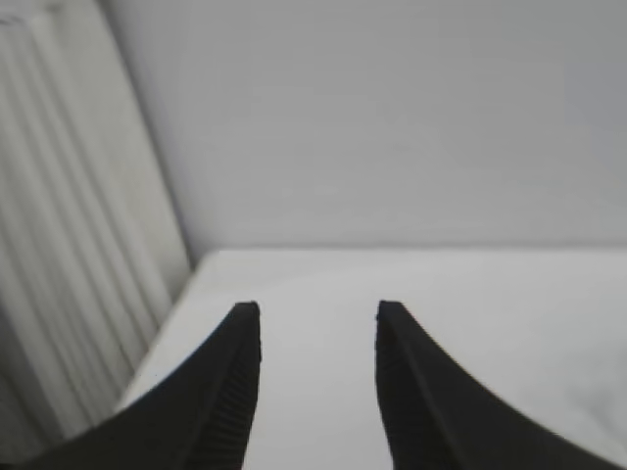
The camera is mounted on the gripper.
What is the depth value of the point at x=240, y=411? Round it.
10 centimetres

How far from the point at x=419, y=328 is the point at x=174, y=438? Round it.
6 centimetres

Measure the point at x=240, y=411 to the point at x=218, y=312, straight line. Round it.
46 centimetres

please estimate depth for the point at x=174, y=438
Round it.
7 centimetres

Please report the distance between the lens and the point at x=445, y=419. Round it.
7 centimetres

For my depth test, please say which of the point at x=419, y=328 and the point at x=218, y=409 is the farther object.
the point at x=419, y=328

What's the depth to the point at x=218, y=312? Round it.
54 centimetres

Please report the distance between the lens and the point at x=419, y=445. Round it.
8 centimetres

